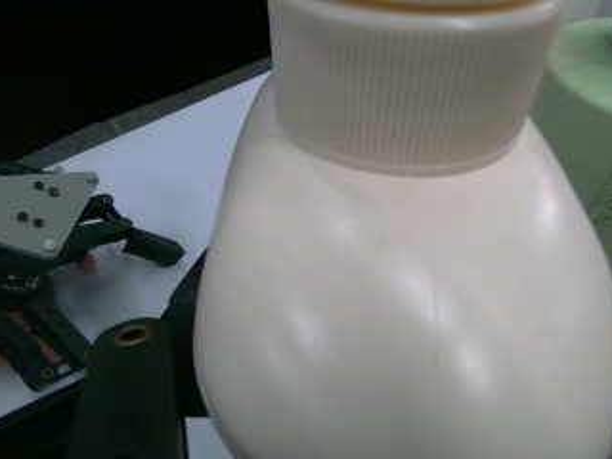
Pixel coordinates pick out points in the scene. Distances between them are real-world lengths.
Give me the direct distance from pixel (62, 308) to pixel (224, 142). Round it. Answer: Approximately 21 centimetres.
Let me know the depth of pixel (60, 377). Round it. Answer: Approximately 25 centimetres.
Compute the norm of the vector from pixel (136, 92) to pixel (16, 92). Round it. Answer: Approximately 32 centimetres.
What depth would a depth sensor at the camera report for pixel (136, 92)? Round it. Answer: Approximately 140 centimetres.
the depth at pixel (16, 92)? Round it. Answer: Approximately 122 centimetres.
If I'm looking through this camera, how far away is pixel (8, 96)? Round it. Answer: Approximately 121 centimetres.
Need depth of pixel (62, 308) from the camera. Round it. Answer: Approximately 33 centimetres.
